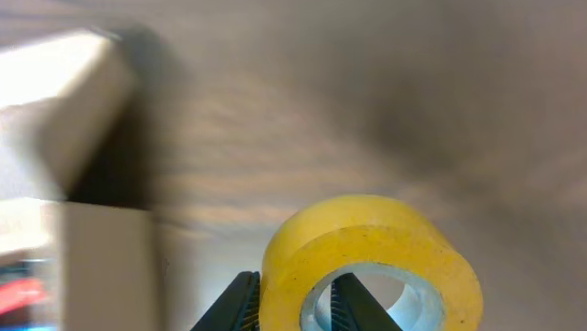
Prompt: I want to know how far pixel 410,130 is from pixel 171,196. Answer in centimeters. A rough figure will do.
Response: 20

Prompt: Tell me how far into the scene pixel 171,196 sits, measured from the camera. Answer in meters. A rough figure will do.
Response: 0.28

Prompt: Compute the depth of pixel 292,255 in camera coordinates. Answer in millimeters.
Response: 86

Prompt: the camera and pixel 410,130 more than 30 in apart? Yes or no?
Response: no

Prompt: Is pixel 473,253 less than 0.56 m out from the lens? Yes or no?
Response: yes

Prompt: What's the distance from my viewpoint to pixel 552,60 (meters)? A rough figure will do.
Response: 0.27

